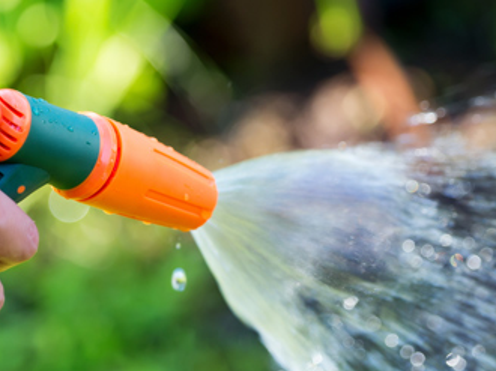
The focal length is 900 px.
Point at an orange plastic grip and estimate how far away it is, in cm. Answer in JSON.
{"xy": [146, 180], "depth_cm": 35.8}
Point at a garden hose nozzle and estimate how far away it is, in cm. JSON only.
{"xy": [95, 162], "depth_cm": 34.6}
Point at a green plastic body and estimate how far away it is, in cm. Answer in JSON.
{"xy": [45, 152], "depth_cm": 33.5}
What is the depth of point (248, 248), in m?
0.445
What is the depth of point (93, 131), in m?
0.345
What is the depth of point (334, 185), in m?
0.456
